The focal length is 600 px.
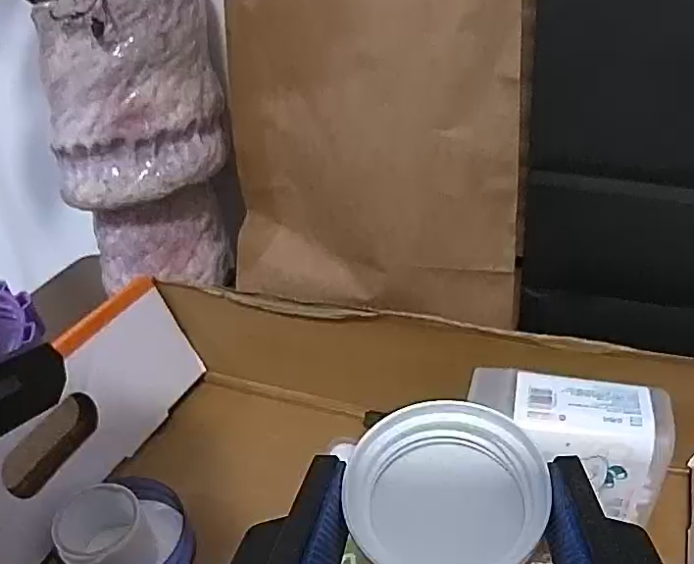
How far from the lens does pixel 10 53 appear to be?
1.712 ft

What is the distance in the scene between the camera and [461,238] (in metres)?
0.34

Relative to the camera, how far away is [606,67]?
0.24 metres

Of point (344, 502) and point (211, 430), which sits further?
point (211, 430)

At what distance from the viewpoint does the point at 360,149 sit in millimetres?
348

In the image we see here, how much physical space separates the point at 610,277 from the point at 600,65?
0.344ft

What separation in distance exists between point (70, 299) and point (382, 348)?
0.32 metres

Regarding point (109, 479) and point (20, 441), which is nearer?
point (20, 441)

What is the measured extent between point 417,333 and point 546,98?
12.5 centimetres

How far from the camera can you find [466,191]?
0.33 metres

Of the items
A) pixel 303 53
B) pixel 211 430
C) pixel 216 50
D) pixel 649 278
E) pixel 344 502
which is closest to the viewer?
pixel 344 502

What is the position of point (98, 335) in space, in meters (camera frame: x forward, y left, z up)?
(0.297, 0.131, -0.026)

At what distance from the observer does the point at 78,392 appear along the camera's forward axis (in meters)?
0.28

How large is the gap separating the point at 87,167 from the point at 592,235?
31.0 centimetres

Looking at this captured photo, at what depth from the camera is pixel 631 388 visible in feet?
0.71

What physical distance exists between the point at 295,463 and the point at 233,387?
0.07m

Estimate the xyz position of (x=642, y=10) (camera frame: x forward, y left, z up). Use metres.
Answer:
(0.221, -0.124, 0.122)

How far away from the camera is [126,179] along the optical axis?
367mm

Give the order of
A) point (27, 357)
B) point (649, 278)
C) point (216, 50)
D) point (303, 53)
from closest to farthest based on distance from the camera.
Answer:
point (27, 357)
point (649, 278)
point (303, 53)
point (216, 50)

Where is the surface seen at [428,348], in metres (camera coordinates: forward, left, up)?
(0.277, -0.038, -0.031)

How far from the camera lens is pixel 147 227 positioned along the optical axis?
40.4 cm

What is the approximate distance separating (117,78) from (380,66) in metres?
0.16

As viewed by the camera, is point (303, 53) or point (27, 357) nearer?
point (27, 357)
